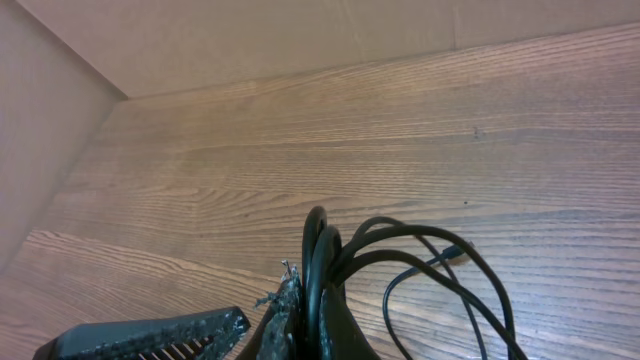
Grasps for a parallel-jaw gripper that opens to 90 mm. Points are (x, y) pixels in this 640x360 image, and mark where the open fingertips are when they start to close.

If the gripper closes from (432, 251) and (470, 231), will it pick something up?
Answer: Yes

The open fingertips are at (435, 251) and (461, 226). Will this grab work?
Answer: Yes

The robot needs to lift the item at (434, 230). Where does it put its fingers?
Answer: [[438, 250], [446, 221]]

